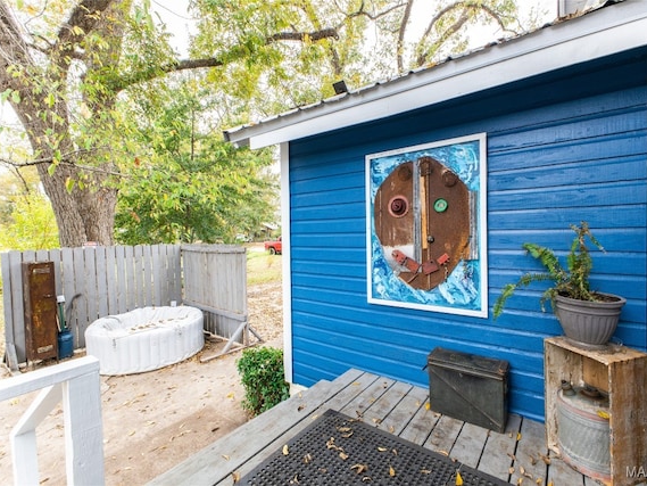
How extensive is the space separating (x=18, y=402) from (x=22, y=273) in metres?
1.67

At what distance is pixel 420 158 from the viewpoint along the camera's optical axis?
2276 mm

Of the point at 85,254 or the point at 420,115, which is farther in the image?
the point at 85,254

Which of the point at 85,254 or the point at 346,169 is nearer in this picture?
the point at 346,169

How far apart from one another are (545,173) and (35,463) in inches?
107

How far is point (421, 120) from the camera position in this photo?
7.43 ft

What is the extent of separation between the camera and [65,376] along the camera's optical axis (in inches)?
42.9

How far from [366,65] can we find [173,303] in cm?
763

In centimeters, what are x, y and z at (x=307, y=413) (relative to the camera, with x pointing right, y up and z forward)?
(-10, -115, 209)

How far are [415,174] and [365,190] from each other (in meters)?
0.44

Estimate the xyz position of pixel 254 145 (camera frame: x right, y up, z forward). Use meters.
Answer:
(-0.62, 0.88, 2.84)

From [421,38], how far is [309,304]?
794 cm

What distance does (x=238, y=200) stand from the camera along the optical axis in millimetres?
8379

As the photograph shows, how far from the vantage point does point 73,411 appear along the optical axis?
1.11 metres

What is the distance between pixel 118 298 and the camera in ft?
17.9

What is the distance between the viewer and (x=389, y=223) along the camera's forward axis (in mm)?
2438

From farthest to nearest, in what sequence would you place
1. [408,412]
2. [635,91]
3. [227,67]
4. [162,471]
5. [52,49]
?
[227,67] > [52,49] > [162,471] > [408,412] > [635,91]

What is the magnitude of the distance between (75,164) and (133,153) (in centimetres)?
76

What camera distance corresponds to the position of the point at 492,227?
2.01 meters

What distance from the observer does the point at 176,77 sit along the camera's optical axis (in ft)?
25.7

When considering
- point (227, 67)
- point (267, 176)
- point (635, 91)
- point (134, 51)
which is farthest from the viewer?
point (267, 176)

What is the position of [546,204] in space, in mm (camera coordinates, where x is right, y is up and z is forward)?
(1349, 233, 1823)
